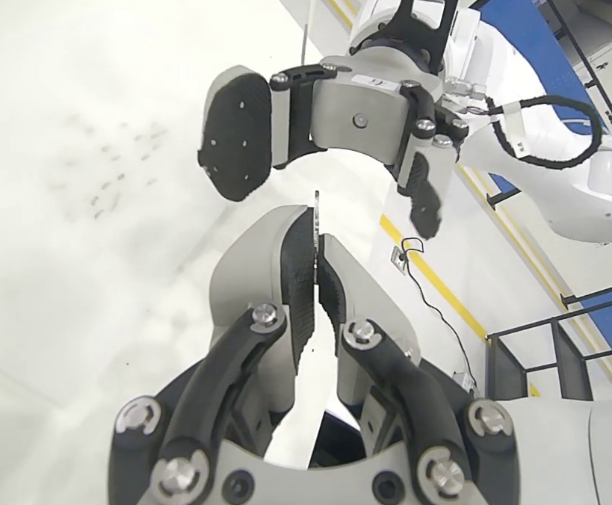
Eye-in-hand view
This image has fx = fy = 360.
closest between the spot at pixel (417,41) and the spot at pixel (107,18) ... the spot at pixel (417,41)
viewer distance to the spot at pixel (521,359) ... 247.1 centimetres
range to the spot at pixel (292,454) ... 29.7 centimetres
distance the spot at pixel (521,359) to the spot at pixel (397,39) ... 283.4 centimetres
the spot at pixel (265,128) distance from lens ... 18.3 centimetres
